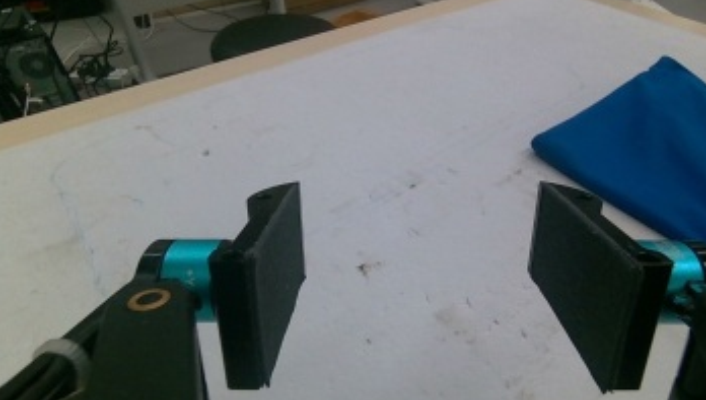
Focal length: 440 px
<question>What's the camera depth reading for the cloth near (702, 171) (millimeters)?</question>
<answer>288mm.</answer>
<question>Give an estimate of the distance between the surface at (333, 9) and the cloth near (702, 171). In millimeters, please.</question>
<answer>2296mm.</answer>
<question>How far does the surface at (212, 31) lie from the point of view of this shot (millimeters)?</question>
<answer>2149mm.</answer>
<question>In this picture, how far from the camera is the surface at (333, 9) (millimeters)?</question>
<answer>2338mm.</answer>
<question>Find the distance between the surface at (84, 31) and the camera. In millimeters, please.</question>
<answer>1955mm.</answer>
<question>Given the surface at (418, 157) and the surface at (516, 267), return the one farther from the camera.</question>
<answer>The surface at (418, 157).</answer>
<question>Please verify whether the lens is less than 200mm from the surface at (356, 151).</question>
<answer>No.</answer>
